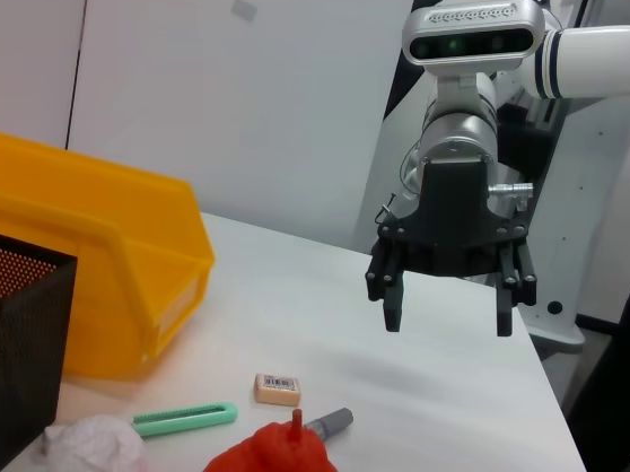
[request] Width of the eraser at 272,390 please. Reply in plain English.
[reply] Best guess: 0.8in.
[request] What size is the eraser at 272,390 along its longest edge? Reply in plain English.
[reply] It's about 1.4in long.
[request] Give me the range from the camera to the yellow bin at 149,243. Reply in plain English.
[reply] Roughly 22.7in.
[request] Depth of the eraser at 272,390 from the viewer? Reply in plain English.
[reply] Around 19.4in.
